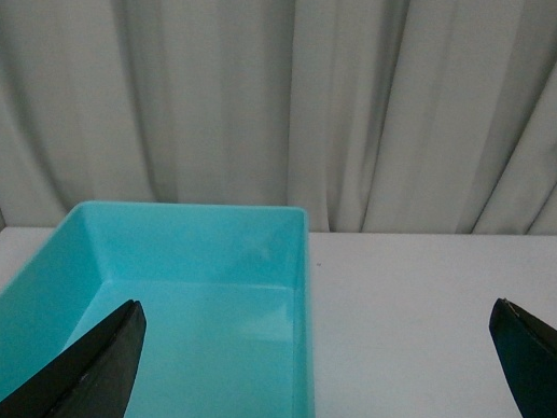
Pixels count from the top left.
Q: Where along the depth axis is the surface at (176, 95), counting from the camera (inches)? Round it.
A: Estimated at 19in.
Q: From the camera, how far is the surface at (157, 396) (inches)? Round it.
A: The depth is 14in.
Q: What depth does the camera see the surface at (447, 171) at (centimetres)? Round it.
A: Its depth is about 53cm.
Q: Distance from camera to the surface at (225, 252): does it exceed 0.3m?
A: Yes.
